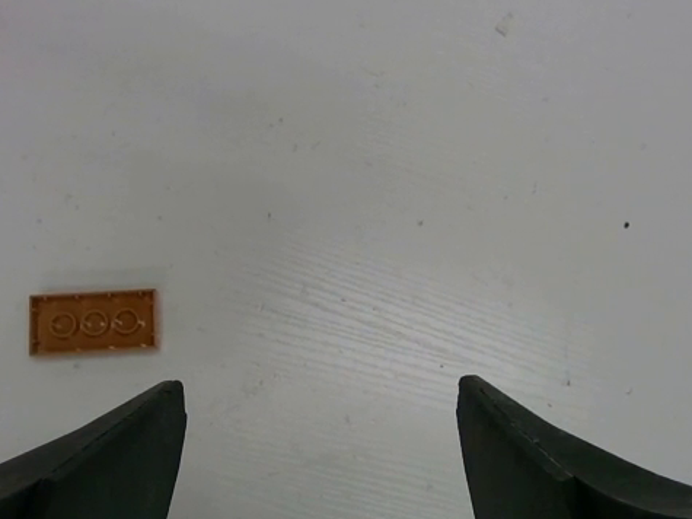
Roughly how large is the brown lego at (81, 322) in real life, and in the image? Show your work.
Actual size: about 6.4 cm
Opposite edges: (31, 325), (155, 319)
Size in the image = sqrt((155 - 31)^2 + (325 - 319)^2) = 124 px
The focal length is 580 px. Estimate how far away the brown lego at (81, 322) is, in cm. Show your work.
Depth = focal length * actual size / size in the image = 580 * 6.4 / 124 = 29.9 cm
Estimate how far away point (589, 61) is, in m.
0.37
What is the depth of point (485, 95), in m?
0.35
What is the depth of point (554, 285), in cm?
33.7
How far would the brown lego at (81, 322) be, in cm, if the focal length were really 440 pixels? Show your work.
Depth = focal length * actual size / size in the image = 440 * 6.4 / 124 = 22.7 cm
